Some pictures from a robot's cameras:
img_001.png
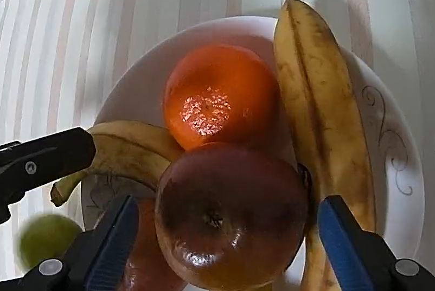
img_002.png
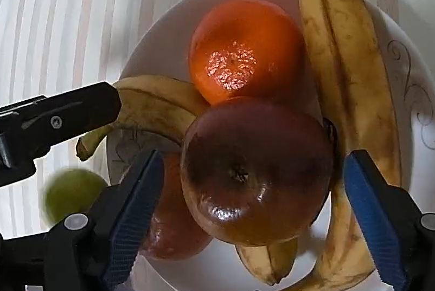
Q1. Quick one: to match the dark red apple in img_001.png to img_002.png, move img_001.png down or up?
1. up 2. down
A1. 1

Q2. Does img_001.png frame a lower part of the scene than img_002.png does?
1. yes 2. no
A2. 2

